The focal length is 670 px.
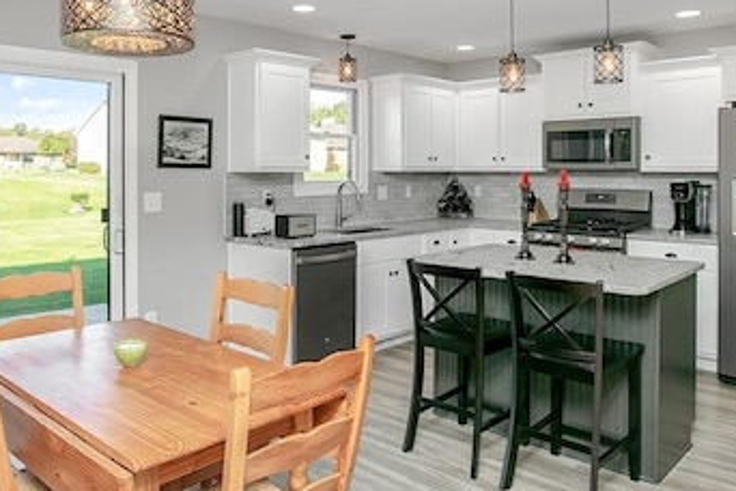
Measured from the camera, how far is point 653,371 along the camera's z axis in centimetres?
323

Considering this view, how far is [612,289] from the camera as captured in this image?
9.65ft

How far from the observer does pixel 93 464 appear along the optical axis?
1.64 m

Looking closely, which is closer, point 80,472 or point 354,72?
point 80,472

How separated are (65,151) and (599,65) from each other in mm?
3091

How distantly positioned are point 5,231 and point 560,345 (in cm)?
304

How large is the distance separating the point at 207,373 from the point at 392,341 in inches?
136

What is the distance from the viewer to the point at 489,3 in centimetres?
432

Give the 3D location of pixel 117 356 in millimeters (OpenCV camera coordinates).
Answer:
(-835, 362, 2225)

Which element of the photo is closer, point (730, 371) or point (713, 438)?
point (713, 438)

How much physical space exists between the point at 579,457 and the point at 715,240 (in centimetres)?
215

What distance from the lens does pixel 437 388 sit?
3.98m

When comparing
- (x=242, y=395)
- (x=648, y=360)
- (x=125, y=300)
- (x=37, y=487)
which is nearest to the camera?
(x=242, y=395)

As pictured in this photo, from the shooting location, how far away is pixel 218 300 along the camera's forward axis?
2.74 m

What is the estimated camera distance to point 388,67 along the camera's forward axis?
611 cm

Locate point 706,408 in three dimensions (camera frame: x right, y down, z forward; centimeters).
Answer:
(198, 93, 424)

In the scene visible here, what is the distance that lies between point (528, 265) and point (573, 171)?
271 centimetres

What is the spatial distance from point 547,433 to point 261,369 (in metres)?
1.78

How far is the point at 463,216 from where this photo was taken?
6.67m

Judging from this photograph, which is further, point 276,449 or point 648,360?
point 648,360

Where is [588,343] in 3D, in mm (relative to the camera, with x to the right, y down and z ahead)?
(1042, 453, 3373)

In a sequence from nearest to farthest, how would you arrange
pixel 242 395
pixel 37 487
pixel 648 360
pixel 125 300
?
pixel 242 395 < pixel 37 487 < pixel 648 360 < pixel 125 300

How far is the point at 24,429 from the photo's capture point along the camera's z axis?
6.39ft
